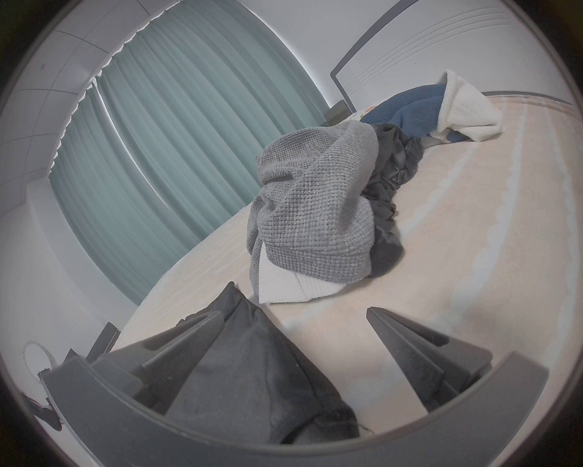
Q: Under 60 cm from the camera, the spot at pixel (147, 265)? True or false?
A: false
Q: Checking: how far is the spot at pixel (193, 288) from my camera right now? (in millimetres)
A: Around 358 mm.
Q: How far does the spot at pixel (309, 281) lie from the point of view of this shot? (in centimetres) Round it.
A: About 12 cm.
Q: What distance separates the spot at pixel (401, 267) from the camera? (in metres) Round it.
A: That's 0.11 m.
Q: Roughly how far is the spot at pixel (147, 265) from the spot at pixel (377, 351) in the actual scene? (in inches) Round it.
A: Roughly 86 in.
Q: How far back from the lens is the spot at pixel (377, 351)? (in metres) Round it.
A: It's 0.07 m away.
